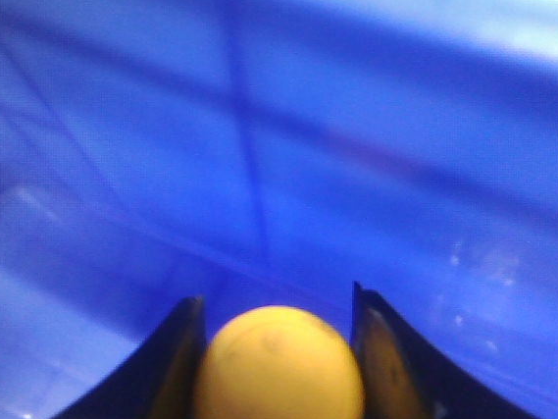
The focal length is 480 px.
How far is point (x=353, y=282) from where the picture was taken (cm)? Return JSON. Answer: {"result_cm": 16.2}
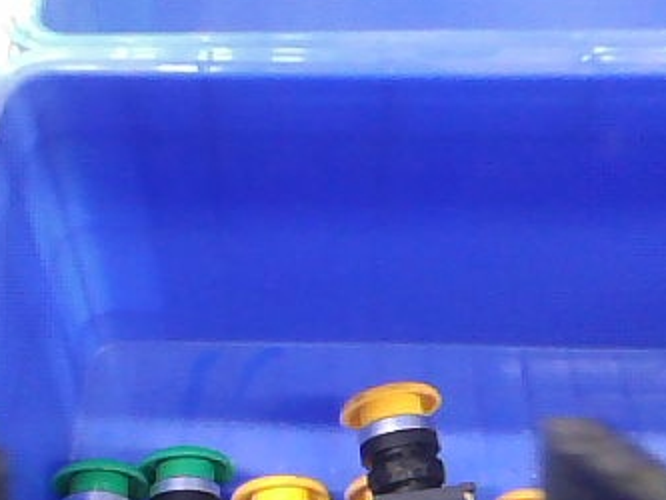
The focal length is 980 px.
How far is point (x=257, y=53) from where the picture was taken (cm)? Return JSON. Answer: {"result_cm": 34.7}
